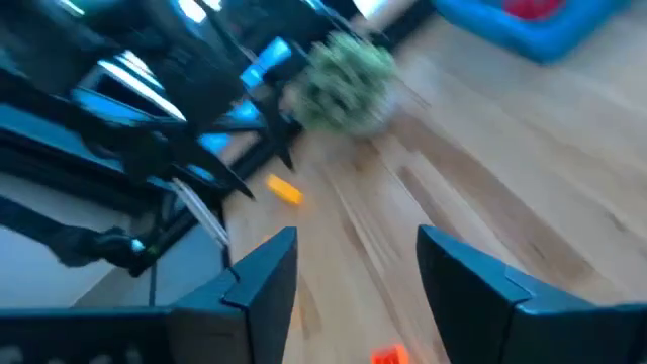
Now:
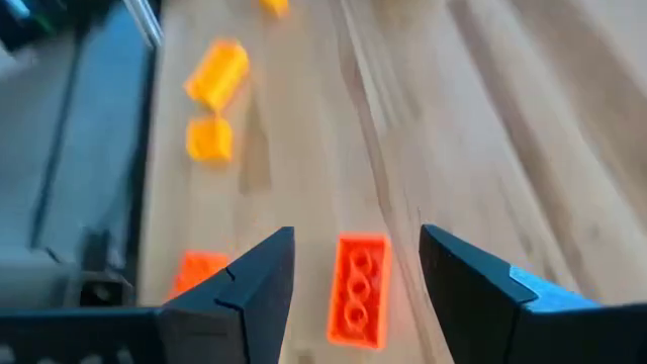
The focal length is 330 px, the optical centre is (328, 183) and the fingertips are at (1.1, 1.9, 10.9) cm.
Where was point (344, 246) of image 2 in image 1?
[376, 361]
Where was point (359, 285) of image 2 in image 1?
out of view
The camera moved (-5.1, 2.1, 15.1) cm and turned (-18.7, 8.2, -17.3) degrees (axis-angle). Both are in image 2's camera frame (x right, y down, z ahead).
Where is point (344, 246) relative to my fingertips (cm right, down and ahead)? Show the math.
In image 1: (376, 361)
Lens distortion: small
With the camera's turn undone = (376, 361) rotated by (18.7, -8.2, 17.3) degrees = (292, 239)
Parallax in x = 292 - 344 = -52 px
Pixels from centre = 292 - 328 = -36 px
Depth = (focal length · move right - pixels from centre · move ahead) / parallax = (330 · (-5.1) - (-36) · 15.1) / (-52) = (-1683 - (-543.6)) / (-52) = -1139.4 / (-52) = 21.9 cm
Right of the camera = (x - centre x) · depth / focal length = (344 - 328) · 21.9 / 330 = 1.1 cm
Down from the camera = (y - centre y) · depth / focal length = (246 - 183) · 21.9 / 330 = 4.2 cm
From the fingertips = (right, down, depth) - fingertips = (1.1, 4.2, 21.9) - (1.1, 1.9, 10.9) = (0.0, 2.3, 11.0) cm
If I closed now, would that point be between the fingertips? no
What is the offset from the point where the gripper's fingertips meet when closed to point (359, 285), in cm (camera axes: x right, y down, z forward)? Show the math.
In image 1: out of view, so can't triangulate
Depth by eye ≈ 20.3 cm
Right of the camera = (x - centre x) · depth / focal length = (359 - 328) · 20.3 / 330 = 1.9 cm
Down from the camera = (y - centre y) · depth / focal length = (285 - 183) · 20.3 / 330 = 6.3 cm
From the fingertips = (right, down, depth) - fingertips = (1.9, 6.3, 20.3) - (1.1, 1.9, 10.9) = (0.8, 4.4, 9.4) cm
If I closed now, would that point be between the fingertips? no
